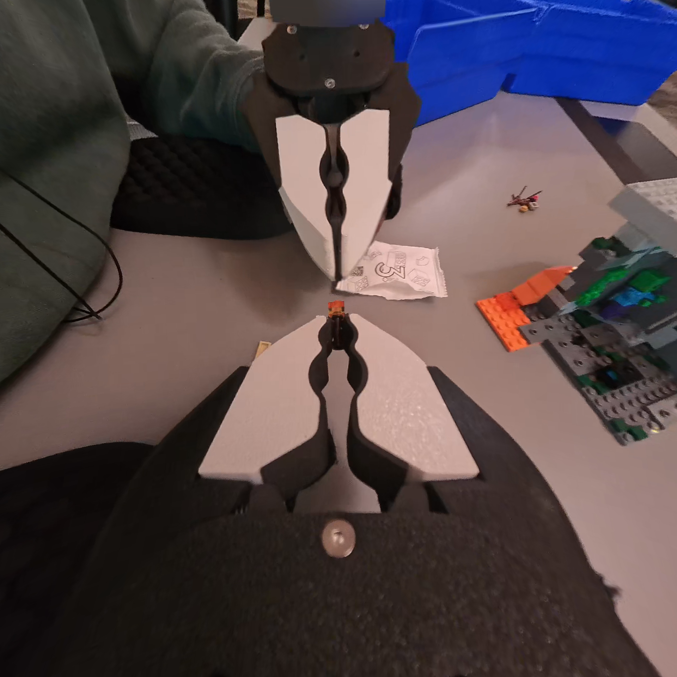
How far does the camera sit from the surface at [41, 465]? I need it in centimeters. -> 13.4
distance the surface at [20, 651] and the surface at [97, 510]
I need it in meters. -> 0.044
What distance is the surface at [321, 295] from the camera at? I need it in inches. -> 8.9
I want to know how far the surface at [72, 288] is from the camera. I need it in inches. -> 7.1
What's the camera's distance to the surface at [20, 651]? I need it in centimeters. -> 10.2
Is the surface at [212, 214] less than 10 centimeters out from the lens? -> No.
